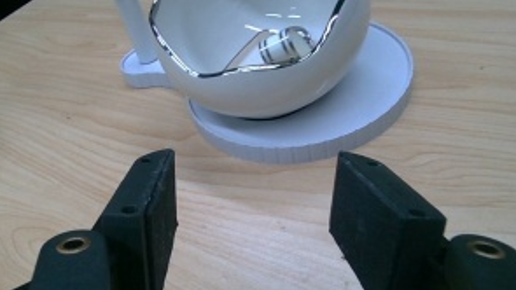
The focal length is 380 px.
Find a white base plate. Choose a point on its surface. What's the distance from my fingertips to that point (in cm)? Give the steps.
Where the fingertips would meet: pixel (253, 189), depth ≈ 11.2 cm
White base plate: pixel (333, 126), depth ≈ 23.9 cm
Forward = object depth - fingertip depth = 23.9 - 11.2 = 12.7 cm
Right of the fingertips ≈ 6.0 cm
Down from the fingertips ≈ -3.2 cm
Straight-line distance = √(forward² + right² + down²) = √(12.7² + 6.0² + (-3.2)²) = 14.4 cm
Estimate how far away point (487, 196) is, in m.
0.198
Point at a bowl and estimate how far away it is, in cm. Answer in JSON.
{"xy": [258, 20], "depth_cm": 28.4}
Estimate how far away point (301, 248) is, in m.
0.204
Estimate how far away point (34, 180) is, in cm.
29.9
